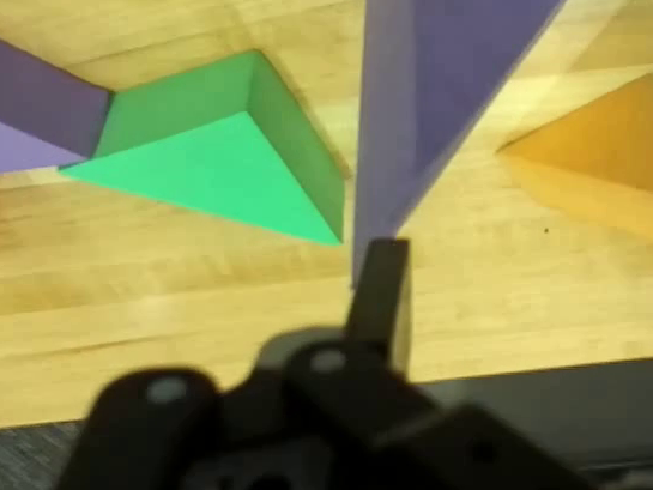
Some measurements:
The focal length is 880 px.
What's the z-distance of the orange triangular block at <623, 159> from the camera? Answer in a sentence. The orange triangular block at <623, 159> sits 30.0 cm from the camera.
Depth reading at the green triangle at <223, 147>? Answer in a sentence. The green triangle at <223, 147> has a depth from the camera of 30.7 cm.
How far is the green triangle at <223, 147> from the orange triangular block at <623, 159>? Answer in a sentence. The straight-line distance between the green triangle at <223, 147> and the orange triangular block at <623, 159> is 13.9 cm.
